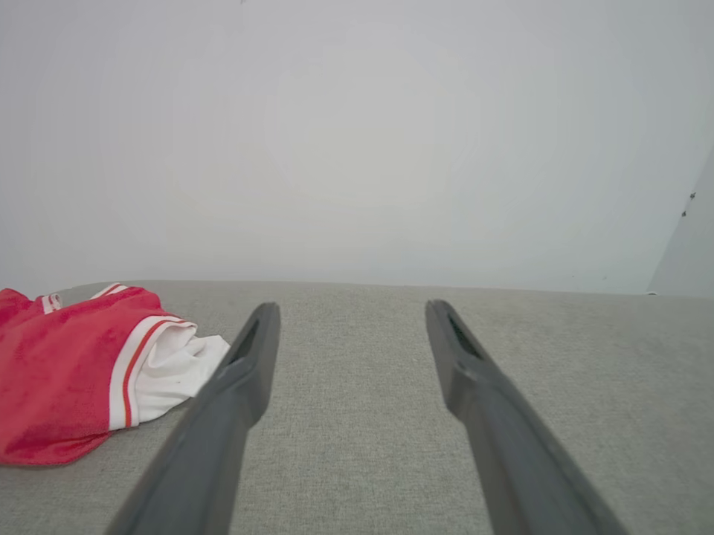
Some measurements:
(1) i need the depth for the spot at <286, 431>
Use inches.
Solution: ~10.0 in
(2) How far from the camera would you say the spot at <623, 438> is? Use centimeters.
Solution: ~24.5 cm
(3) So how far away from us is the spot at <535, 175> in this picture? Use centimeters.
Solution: ~57.8 cm
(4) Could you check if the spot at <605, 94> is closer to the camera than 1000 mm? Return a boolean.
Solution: true
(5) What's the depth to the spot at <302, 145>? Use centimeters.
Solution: ~50.9 cm
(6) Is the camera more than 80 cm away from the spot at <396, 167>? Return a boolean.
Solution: false
